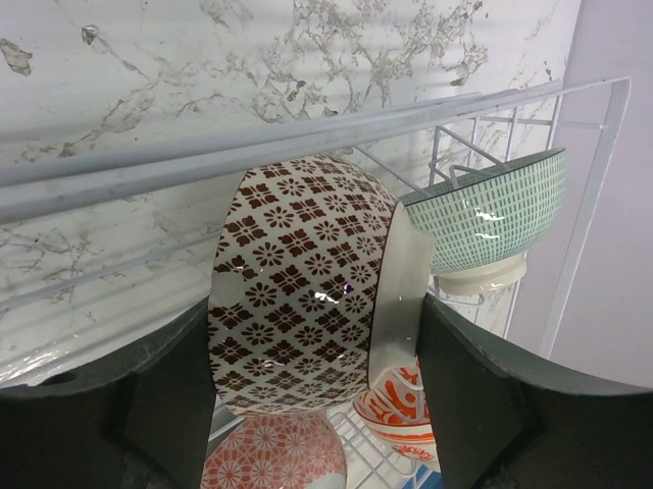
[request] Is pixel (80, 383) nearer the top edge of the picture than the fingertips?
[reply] No
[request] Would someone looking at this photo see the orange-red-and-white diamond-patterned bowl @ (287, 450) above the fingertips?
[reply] No
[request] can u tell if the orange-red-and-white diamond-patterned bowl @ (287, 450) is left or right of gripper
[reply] Left
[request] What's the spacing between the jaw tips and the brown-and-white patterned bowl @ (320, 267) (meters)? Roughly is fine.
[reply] 0.04 m
